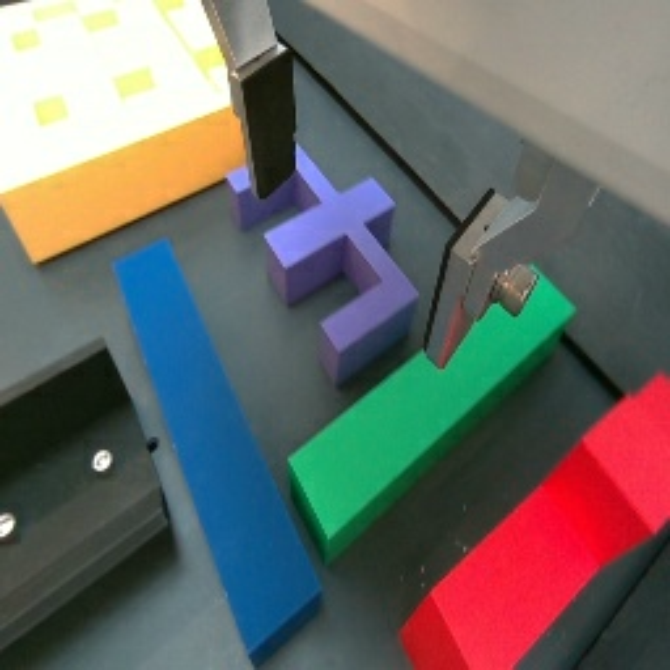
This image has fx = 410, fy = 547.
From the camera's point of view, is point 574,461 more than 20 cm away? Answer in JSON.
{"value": false}
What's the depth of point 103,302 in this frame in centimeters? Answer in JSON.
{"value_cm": 29.7}
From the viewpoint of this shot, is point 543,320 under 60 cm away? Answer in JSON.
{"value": true}
